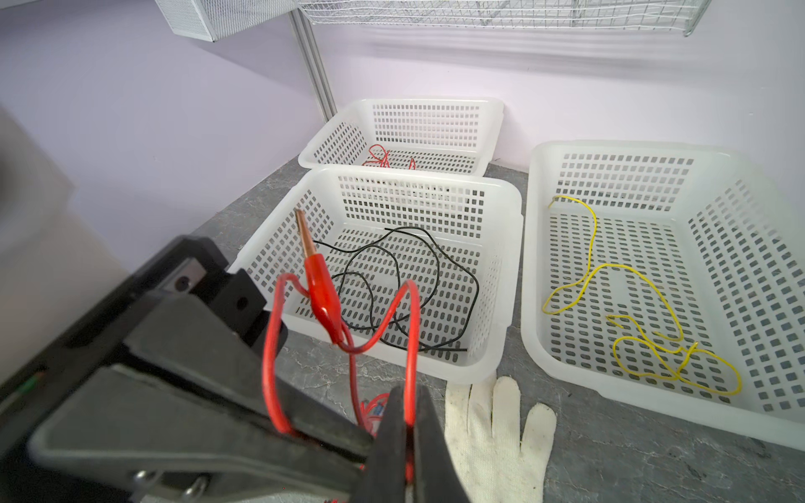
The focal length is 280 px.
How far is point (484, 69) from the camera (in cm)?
53.8
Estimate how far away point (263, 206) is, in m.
0.630
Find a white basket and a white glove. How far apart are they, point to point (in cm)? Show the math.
White basket: pixel (440, 131), depth ≈ 63.3 cm
White glove: pixel (499, 465), depth ≈ 28.0 cm
Difference in the image plane ≈ 44.0 cm
Depth difference = 63.3 − 28.0 = 35.3 cm
Straight-line distance = √(difference in the image plane² + depth difference²) = √(44.0² + 35.3²) = 56.4 cm
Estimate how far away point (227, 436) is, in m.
0.076
